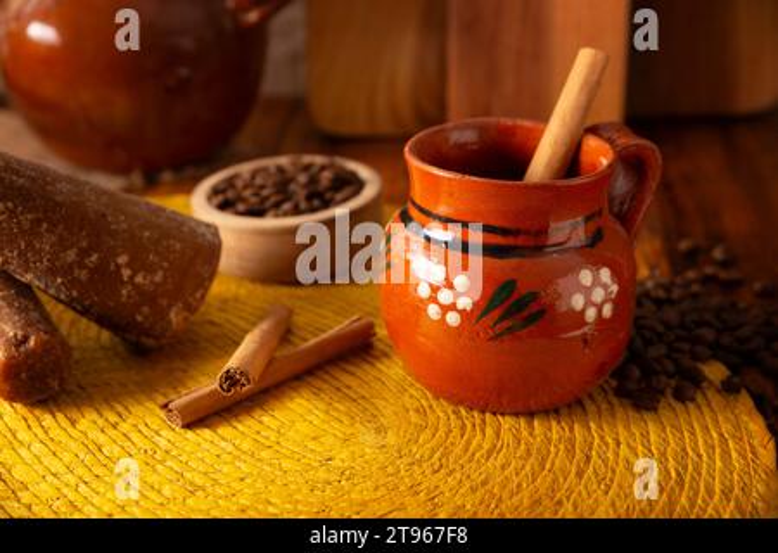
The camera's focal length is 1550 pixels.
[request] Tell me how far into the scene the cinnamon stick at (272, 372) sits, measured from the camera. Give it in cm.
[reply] 56.5 centimeters
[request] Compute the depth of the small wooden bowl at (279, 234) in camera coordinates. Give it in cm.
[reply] 63.2 centimeters
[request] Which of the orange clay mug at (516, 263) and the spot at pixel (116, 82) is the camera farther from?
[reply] the spot at pixel (116, 82)
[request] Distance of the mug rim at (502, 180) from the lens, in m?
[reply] 0.531 meters
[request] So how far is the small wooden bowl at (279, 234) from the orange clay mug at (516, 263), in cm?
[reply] 14.5 centimeters
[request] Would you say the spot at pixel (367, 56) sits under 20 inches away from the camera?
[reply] no
